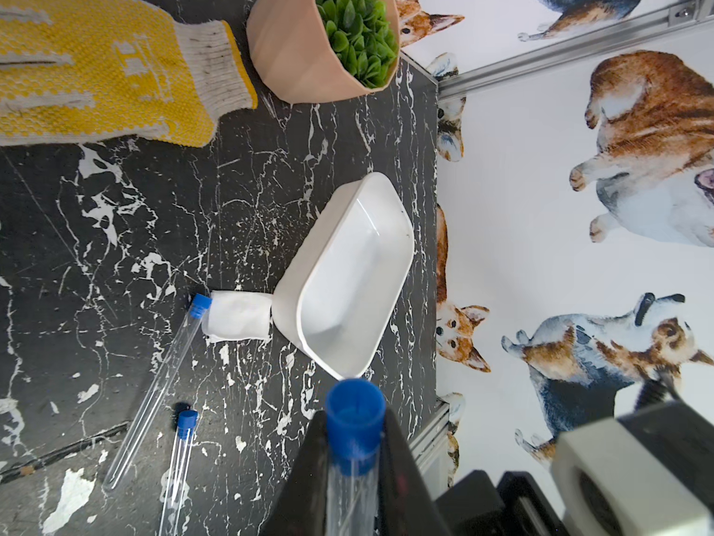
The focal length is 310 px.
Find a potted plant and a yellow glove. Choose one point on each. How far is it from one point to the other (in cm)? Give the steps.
Potted plant: pixel (306, 39), depth ≈ 27.3 cm
Yellow glove: pixel (44, 62), depth ≈ 21.3 cm
Gap across the image ≈ 17.7 cm
Depth gap = 27.3 - 21.3 = 6.0 cm
Distance = √(gap across the image² + depth gap²) = √(17.7² + 6.0²) = 18.7 cm
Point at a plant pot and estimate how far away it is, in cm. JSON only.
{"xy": [300, 68], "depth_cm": 30.2}
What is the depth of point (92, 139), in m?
0.24
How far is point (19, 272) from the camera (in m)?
0.22
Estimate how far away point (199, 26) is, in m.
0.29
